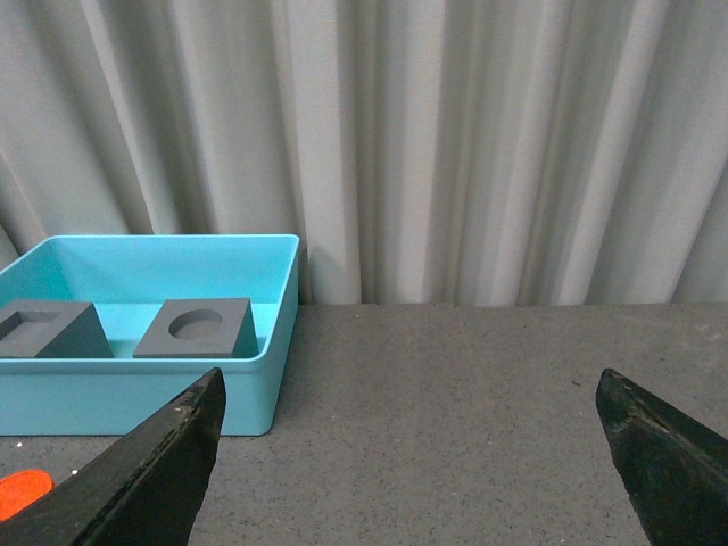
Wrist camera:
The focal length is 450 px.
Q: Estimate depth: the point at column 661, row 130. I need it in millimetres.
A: ~542 millimetres
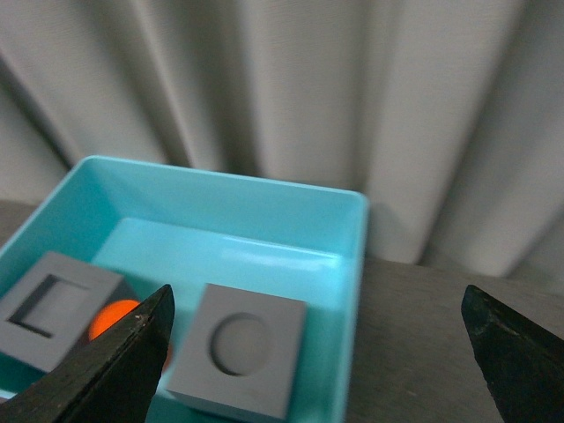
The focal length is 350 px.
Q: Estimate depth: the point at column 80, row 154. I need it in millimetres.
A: ~404 millimetres
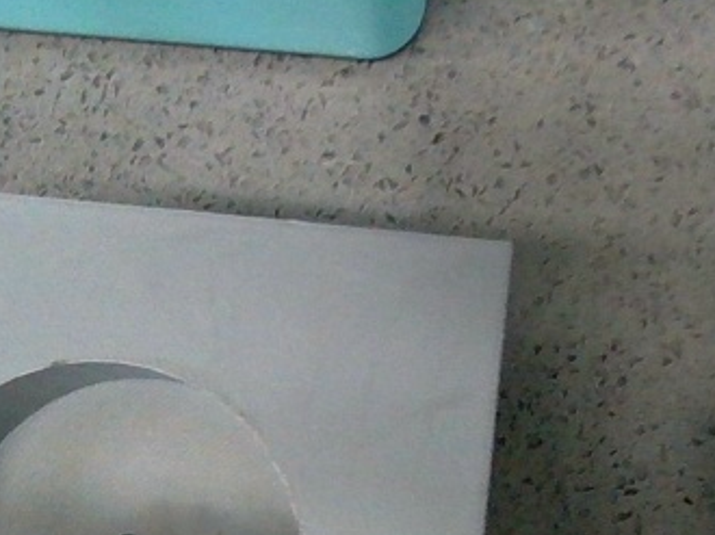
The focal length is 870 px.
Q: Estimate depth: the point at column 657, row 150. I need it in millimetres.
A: ~184 millimetres
